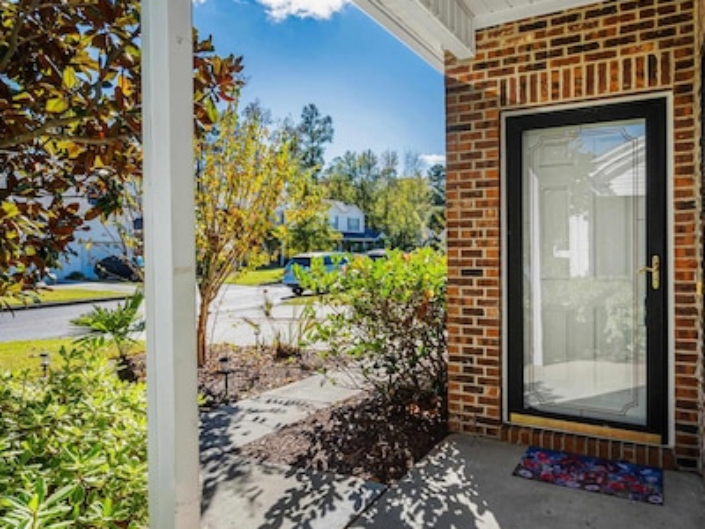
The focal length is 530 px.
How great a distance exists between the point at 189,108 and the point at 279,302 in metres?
4.53

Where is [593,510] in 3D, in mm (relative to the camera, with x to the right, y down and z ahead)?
(1203, 1222, 2620)

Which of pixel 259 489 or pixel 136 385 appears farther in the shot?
pixel 259 489

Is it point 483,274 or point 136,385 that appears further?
point 483,274

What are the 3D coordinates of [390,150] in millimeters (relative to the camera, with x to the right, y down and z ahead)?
(1416, -4122, 19091)

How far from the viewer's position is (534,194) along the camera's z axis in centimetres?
351

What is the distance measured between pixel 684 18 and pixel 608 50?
0.42 metres

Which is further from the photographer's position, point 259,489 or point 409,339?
point 409,339

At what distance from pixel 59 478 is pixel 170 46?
129 centimetres

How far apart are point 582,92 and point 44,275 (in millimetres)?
3020

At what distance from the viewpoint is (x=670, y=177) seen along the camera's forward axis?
3.03 metres

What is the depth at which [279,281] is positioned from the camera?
590 centimetres

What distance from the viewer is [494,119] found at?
3.54 meters

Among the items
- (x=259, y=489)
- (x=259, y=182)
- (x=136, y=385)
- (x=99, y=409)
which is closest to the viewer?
(x=99, y=409)

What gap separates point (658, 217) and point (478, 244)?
111cm

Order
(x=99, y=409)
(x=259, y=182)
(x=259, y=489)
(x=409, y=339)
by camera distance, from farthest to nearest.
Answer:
1. (x=259, y=182)
2. (x=409, y=339)
3. (x=259, y=489)
4. (x=99, y=409)

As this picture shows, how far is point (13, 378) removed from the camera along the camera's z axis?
1.90 m

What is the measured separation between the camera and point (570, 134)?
337 cm

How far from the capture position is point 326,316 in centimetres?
471

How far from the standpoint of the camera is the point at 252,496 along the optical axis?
2917 millimetres

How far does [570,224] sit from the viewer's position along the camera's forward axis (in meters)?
3.40

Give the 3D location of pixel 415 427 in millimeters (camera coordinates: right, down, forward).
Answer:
(459, 1164, 3834)

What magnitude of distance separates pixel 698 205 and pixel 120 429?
295cm
